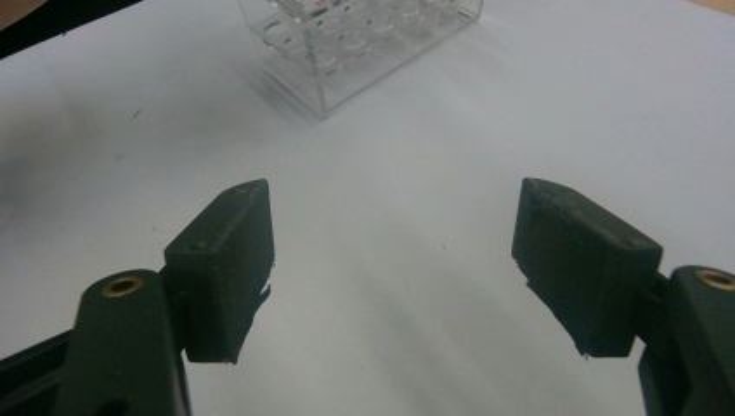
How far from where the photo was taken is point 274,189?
22.0 cm

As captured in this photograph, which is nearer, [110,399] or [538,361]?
[110,399]

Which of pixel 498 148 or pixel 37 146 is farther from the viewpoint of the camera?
pixel 37 146

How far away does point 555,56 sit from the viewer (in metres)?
0.263

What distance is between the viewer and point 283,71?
277mm

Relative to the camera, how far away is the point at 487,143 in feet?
0.742

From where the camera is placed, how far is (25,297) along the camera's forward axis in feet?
0.642

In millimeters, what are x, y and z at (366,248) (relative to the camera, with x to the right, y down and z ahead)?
(0, 21, 195)

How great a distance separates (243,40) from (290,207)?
0.175 m

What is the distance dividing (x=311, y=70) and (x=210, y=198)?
0.096m

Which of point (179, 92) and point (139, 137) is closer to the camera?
point (139, 137)

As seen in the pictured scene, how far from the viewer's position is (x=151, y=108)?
26.9 cm

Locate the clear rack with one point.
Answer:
[364,44]

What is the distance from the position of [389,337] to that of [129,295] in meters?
0.124

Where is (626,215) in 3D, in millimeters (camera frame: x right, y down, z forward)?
(133, 4, 191)

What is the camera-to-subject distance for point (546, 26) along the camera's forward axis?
283 mm

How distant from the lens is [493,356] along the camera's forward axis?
16.1 centimetres

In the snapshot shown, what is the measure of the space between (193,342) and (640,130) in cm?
25.5
